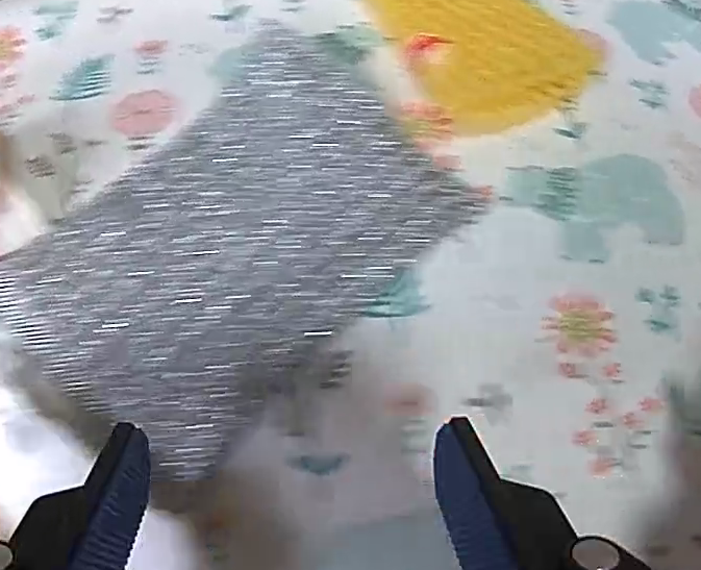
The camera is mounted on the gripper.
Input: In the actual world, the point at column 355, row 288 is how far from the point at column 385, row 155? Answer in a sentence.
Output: The distance of the point at column 355, row 288 from the point at column 385, row 155 is about 4.4 cm.
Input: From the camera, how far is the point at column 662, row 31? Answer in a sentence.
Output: The point at column 662, row 31 appears at a camera distance of 24.3 cm.
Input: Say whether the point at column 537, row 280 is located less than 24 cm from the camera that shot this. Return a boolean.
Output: True
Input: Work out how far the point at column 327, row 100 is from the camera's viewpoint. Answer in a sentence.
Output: Seen from the camera, the point at column 327, row 100 lies at a depth of 19.1 cm.
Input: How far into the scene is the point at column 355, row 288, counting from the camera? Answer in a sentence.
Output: The range from the camera to the point at column 355, row 288 is 17.4 cm.
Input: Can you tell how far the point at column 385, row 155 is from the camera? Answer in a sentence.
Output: The point at column 385, row 155 appears at a camera distance of 19.1 cm.
